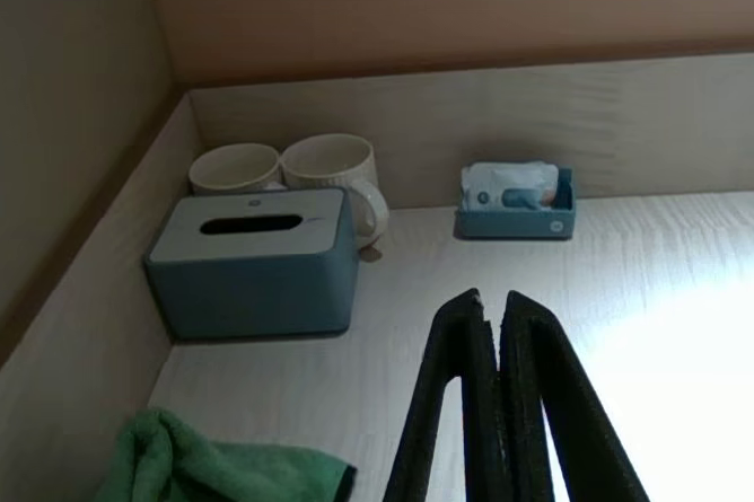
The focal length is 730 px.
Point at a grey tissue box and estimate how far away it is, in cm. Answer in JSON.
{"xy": [251, 263], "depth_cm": 59.9}
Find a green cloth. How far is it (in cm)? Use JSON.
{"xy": [195, 494], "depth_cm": 47.6}
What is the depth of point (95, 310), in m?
0.532
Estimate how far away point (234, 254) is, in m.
0.601
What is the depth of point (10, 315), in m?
0.454
